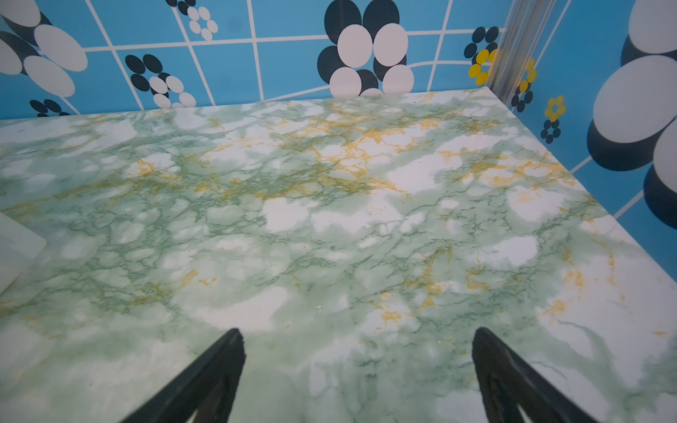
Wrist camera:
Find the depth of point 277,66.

38.1 cm.

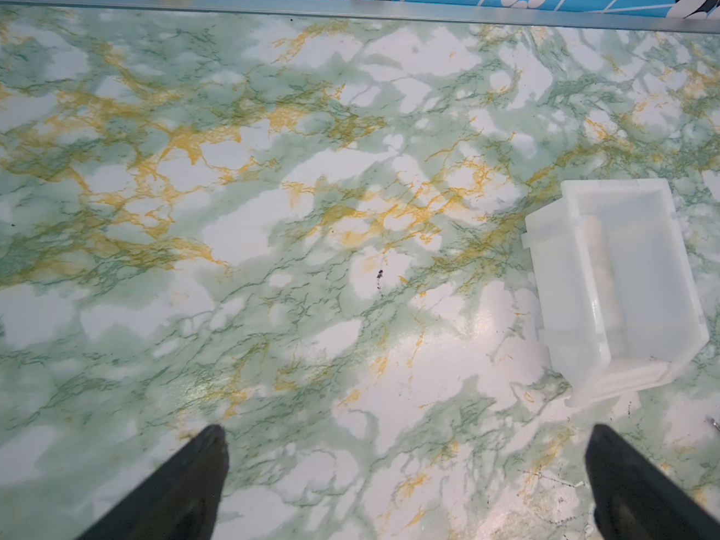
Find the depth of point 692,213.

41.3 cm.

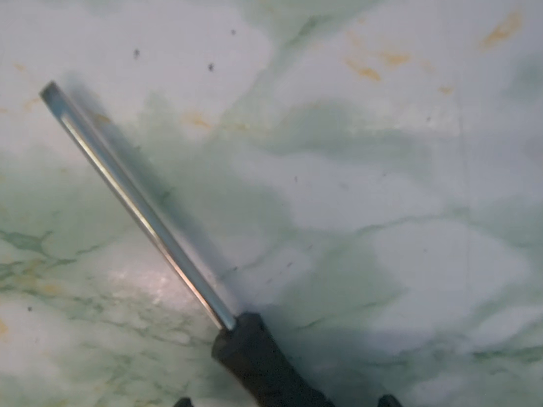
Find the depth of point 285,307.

8.9 cm.

